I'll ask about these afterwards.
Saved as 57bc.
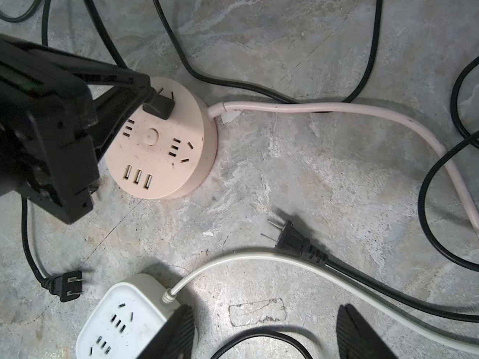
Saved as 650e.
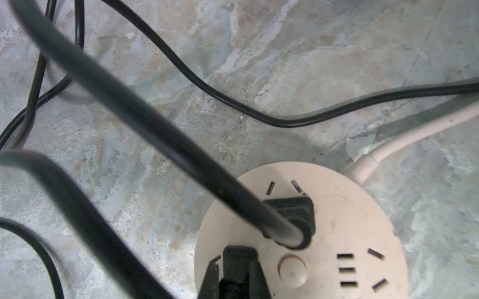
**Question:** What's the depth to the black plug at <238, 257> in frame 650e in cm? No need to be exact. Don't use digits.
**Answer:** ten centimetres

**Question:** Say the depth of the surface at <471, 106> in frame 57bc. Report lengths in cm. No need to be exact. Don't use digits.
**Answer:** nineteen centimetres

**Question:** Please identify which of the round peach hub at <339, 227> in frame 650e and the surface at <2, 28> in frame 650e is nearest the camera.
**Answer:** the round peach hub at <339, 227> in frame 650e

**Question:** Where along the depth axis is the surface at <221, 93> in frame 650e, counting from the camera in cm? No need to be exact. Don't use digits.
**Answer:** fourteen centimetres

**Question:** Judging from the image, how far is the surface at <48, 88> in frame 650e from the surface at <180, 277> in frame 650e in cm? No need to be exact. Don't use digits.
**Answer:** eighteen centimetres

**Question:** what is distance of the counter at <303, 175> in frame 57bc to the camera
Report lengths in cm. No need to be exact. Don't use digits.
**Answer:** twenty-two centimetres

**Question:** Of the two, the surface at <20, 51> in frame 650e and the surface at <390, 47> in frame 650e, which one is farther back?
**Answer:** the surface at <20, 51> in frame 650e

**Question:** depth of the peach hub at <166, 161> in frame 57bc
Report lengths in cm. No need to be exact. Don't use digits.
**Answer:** twenty-three centimetres

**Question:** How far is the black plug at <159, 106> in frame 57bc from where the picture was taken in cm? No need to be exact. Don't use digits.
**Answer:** twenty-three centimetres

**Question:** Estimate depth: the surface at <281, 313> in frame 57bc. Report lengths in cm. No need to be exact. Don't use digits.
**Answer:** twenty-two centimetres

